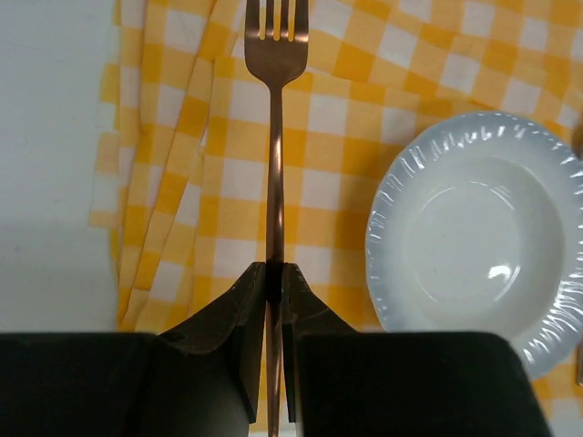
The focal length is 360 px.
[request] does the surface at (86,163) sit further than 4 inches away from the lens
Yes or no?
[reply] yes
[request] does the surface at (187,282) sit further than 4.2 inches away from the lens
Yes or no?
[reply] yes
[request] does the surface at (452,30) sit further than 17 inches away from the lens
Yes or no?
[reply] no
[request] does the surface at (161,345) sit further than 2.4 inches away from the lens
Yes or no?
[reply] no
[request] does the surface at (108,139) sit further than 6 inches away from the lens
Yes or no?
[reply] yes
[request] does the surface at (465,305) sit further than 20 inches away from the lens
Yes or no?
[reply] no
